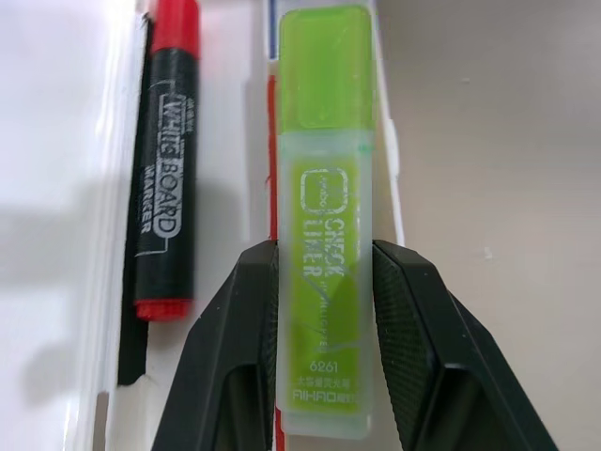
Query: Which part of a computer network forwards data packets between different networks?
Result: A router
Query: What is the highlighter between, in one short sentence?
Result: The highlighter is between the two black jaws of the gripper.
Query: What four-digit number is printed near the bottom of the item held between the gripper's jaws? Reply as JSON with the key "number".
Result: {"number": "6261"}
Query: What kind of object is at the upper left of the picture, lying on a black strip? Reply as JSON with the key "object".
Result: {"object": "whiteboard marker"}
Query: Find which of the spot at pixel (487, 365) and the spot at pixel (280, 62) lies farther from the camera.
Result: spot at pixel (280, 62)
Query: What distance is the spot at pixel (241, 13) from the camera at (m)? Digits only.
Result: 0.139
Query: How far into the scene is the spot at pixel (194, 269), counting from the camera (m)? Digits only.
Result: 0.117
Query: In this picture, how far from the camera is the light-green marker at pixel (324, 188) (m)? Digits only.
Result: 0.094
